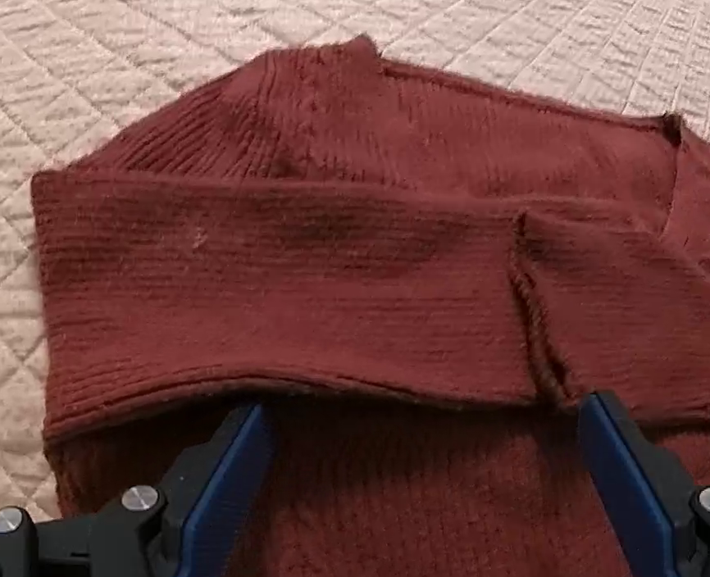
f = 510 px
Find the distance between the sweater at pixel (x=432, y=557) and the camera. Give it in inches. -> 4.8 inches
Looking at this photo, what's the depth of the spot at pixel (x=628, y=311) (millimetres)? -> 163 millimetres
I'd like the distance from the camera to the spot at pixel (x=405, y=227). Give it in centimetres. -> 16.2 centimetres
